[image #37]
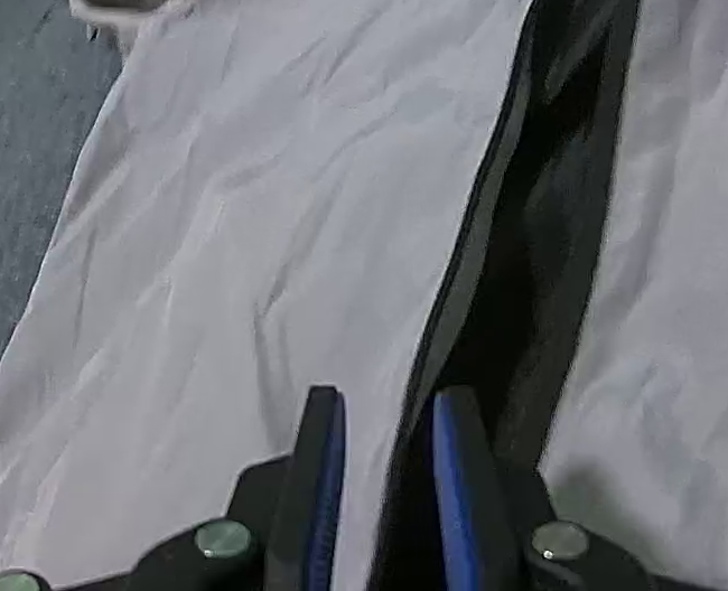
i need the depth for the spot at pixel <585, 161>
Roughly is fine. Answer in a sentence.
The range from the camera to the spot at pixel <585, 161> is 8 inches.

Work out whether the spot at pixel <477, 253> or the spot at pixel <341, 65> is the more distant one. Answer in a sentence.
In terms of distance to the camera, between the spot at pixel <477, 253> and the spot at pixel <341, 65> the larger belongs to the spot at pixel <341, 65>.

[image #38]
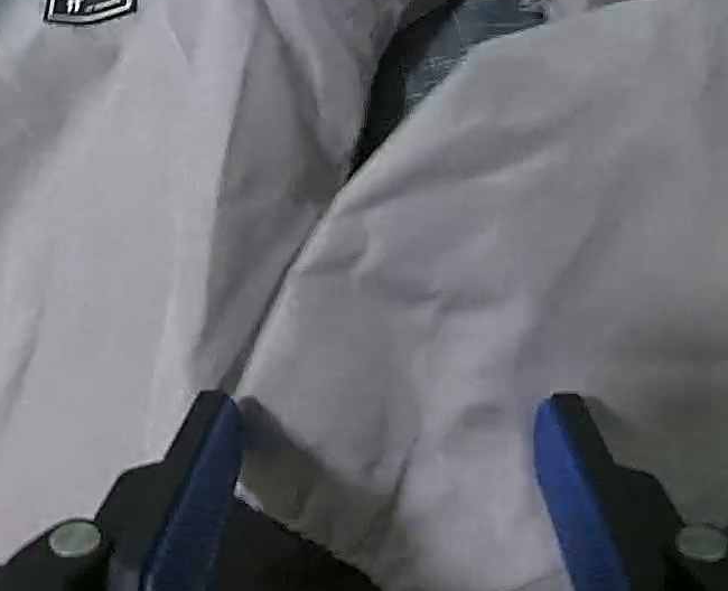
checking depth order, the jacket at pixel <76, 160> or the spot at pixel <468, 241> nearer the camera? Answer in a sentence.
Comparing how far the jacket at pixel <76, 160> and the spot at pixel <468, 241> are from the camera, the nearer is the spot at pixel <468, 241>.

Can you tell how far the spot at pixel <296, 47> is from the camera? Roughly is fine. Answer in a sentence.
The camera's distance to the spot at pixel <296, 47> comes out to 8 inches.

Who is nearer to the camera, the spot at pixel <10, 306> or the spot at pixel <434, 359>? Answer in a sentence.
When the spot at pixel <10, 306> and the spot at pixel <434, 359> are compared by distance to the camera, the closer is the spot at pixel <434, 359>.

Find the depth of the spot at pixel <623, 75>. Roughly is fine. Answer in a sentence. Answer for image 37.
The z-distance from the camera to the spot at pixel <623, 75> is 8 inches.

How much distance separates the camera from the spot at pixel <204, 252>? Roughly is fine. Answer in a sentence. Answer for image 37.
The picture puts the spot at pixel <204, 252> at a depth of 10 inches.

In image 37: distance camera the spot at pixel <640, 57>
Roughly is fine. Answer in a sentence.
Seen from the camera, the spot at pixel <640, 57> lies at a depth of 7 inches.

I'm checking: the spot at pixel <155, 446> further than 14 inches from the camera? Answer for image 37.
no

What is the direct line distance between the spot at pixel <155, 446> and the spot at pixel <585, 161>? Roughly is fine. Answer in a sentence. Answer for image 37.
A string stretched from the spot at pixel <155, 446> to the spot at pixel <585, 161> would measure 6 inches.

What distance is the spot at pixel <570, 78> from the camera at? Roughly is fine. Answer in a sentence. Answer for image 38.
The depth of the spot at pixel <570, 78> is 5 inches.

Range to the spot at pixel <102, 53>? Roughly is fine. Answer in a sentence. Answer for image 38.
Looking through the camera, the spot at pixel <102, 53> is about 10 inches away.

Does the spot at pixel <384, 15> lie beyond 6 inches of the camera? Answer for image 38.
yes

